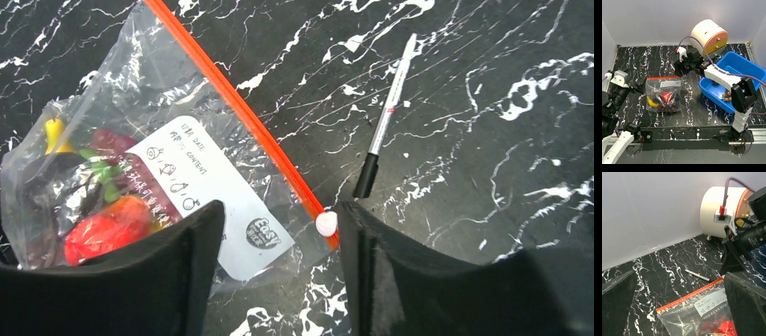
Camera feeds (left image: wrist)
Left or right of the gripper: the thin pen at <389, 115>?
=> right
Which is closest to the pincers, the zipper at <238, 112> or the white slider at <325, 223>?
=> white slider
